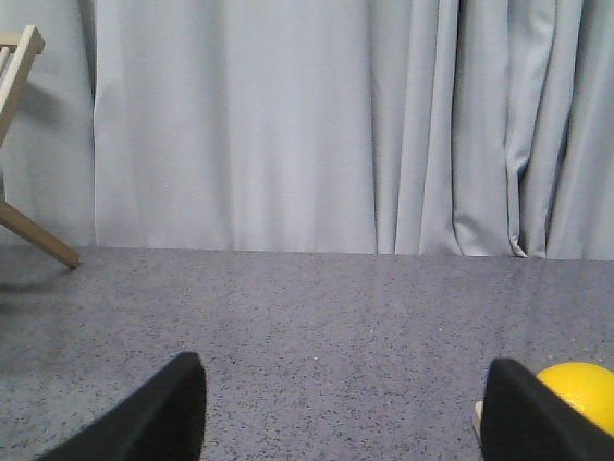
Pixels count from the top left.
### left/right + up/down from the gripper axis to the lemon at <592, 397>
15.6 cm to the right, 13.9 cm down

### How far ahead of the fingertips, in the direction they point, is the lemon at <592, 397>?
around 18.4 cm

